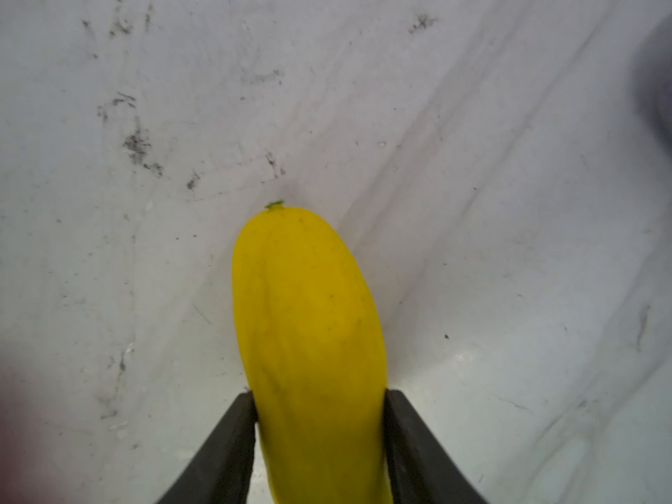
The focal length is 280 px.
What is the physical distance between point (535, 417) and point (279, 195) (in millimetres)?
155

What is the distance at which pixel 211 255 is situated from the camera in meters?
0.141

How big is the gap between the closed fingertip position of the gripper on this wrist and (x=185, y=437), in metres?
0.094

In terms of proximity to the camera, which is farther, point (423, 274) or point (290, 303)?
point (423, 274)

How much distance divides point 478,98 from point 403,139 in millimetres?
39

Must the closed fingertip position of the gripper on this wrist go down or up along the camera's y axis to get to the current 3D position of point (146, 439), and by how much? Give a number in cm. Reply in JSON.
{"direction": "down", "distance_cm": 4.3}

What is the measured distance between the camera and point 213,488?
60 mm

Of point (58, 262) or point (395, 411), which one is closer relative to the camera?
point (395, 411)

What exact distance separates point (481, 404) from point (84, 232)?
0.708ft

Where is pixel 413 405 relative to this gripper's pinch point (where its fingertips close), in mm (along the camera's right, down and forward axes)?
(44, 20, 43)

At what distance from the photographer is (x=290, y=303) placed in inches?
3.22

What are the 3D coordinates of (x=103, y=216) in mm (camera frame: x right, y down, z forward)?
(-124, -18, 142)

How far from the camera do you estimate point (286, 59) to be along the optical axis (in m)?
0.139

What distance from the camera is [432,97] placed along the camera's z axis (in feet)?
0.452

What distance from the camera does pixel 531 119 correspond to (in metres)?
0.137

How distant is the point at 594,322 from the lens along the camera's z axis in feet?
0.451

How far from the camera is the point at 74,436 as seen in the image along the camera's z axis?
5.64 inches

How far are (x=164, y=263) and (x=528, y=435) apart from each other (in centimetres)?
19.2

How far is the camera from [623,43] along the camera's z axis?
136 mm

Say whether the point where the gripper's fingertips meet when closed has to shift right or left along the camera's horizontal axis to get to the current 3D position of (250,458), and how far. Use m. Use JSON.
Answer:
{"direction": "left", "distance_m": 0.020}

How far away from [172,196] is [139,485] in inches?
5.57

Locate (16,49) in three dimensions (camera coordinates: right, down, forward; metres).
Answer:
(-0.177, -0.105, 0.142)

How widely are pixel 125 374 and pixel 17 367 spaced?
0.062 m

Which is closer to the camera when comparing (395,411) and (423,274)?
(395,411)

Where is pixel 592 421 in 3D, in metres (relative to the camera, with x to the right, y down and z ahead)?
(0.115, 0.071, 0.138)
